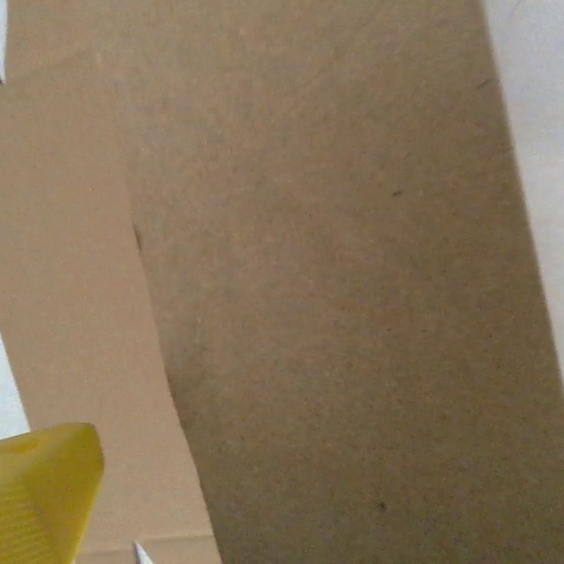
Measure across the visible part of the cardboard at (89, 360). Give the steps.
True size ~ 28.3 cm
Edge pixels: (8, 51), (136, 540)
Apparent size = sqrt((136 - 8)**2 + (540 - 51)**2) = 505 px
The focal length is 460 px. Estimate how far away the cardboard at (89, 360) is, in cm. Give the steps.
Distance = focal length * true size / apparent size = 460 * 28.3 / 505 = 25.8 cm
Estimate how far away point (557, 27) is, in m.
0.185
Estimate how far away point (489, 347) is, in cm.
6.6
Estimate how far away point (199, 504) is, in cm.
25.5
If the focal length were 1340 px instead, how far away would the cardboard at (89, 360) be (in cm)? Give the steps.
Distance = focal length * true size / apparent size = 1340 * 28.3 / 505 = 75.1 cm
